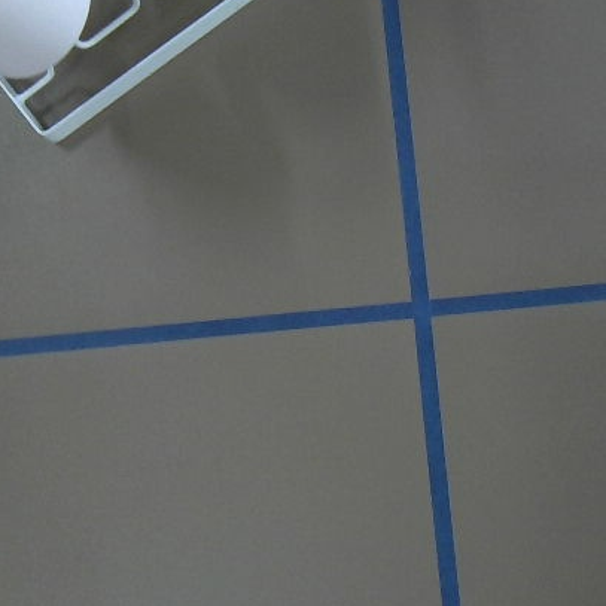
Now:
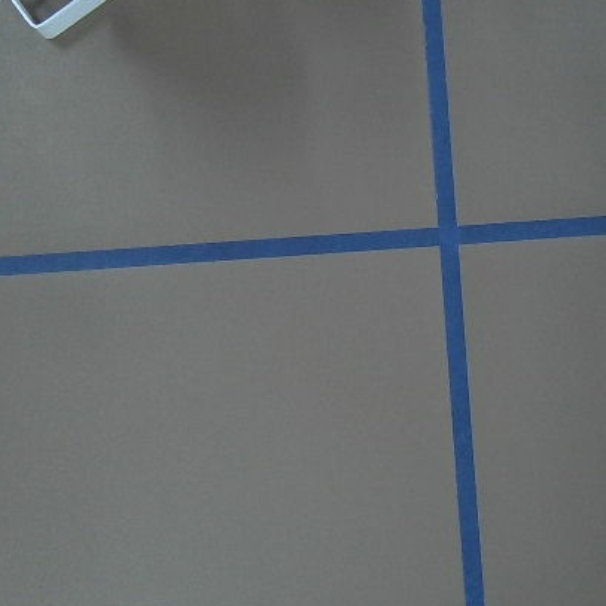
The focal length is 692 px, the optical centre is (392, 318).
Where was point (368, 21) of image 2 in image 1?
[343, 116]
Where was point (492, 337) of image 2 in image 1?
[464, 402]
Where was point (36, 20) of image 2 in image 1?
[44, 126]
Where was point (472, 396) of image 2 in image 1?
[448, 458]
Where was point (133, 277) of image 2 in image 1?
[133, 356]
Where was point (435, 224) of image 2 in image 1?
[409, 298]
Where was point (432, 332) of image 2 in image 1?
[409, 399]
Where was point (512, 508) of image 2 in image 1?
[489, 564]
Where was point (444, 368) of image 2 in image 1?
[421, 432]
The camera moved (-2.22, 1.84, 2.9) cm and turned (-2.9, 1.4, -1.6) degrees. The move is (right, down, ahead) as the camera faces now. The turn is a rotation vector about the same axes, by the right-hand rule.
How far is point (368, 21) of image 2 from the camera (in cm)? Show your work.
In image 1: (343, 116)
Lens distortion: small
Corrected for the turn = (343, 116) rotated by (2.9, -1.4, 1.6) degrees = (331, 75)
Parallax in y = 75 - 21 = 54 px
Pixels from centre = 75 - 318 = -243 px
Depth = (focal length × move down - pixels from centre × move ahead) / parallax = (692 × 1.84 - (-243) × 2.9) / 54 = (1273.28 - (-704.7)) / 54 = 1977.98 / 54 = 36.6 cm
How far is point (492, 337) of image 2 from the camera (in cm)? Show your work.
In image 1: (464, 402)
Lens distortion: small
Corrected for the turn = (464, 402) rotated by (2.9, -1.4, 1.6) degrees = (445, 368)
Parallax in x = 445 - 492 = -47 px
Pixels from centre = 445 - 392 = 53 px
Depth = (focal length × move right - pixels from centre × move ahead) / parallax = (692 × (-2.22) - 53 × 2.9) / (-47) = (-1536.24 - 153.7) / (-47) = -1689.94 / (-47) = 36.0 cm
